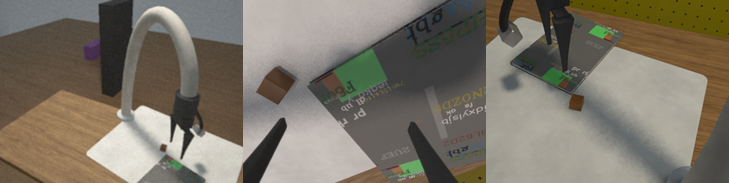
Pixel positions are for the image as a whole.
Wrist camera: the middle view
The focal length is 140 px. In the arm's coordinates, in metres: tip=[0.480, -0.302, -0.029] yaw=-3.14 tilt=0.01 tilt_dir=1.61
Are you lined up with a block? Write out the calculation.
Block: at (275, 85)
Going straight down, the gripper lands at: (348, 80)
Offset right in the picture ~ -0.070 m
Offset up in the picture ~ -0.001 m
Picture right, in the arm's axes = (cos(yaw), sin(yaw)) = (cos(-3.14), sin(-3.14)) = (-1.000, -0.002)
Picture up, in the arm's axes = (-sin(yaw), cos(yaw)) = (0.002, -1.000)
Move = offset right * picture right + offset up * picture up = -0.070 * (-1.000, -0.002) + (-0.001) * (0.002, -1.000) = (0.070, 0.001) m
Target = tip + move = (0.480, -0.302) + (0.070, 0.001) = (0.550, -0.301) m
Length of the move = sqrt(0.070**2 + 0.001**2) = 0.070 m
Lined up (within 0.02 m)? 0.070 >= 0.02, so no
